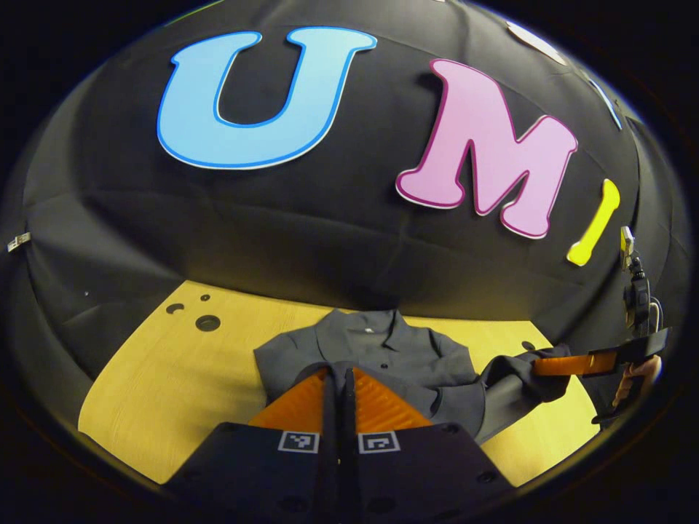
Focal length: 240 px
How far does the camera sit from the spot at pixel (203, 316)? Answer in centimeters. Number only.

39.9

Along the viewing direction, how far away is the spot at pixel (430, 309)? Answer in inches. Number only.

20.5

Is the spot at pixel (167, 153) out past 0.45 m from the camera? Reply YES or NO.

NO

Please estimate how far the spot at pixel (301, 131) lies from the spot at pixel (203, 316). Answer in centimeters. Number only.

42.4

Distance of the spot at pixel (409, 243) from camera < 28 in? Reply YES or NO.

YES

